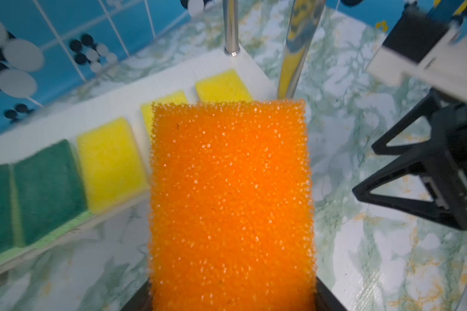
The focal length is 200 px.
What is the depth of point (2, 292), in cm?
27.6
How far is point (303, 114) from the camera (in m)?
0.089
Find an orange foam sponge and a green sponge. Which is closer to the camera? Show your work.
Orange foam sponge: pixel (232, 249), depth ≈ 8.2 cm
Green sponge: pixel (51, 198), depth ≈ 24.0 cm
Compare the depths: 8.2 < 24.0
Answer: orange foam sponge
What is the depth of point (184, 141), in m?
0.087
